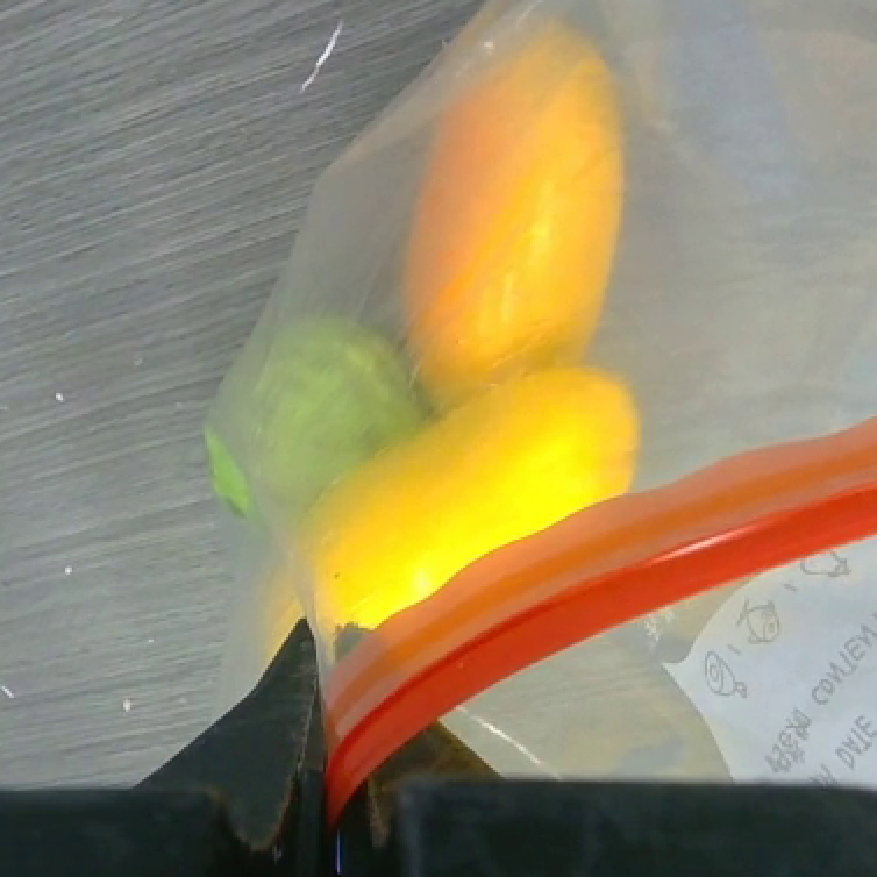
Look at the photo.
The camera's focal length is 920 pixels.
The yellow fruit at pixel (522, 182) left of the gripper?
No.

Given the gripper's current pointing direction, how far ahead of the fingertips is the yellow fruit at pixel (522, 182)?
19.4 cm.

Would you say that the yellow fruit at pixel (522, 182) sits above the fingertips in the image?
Yes.

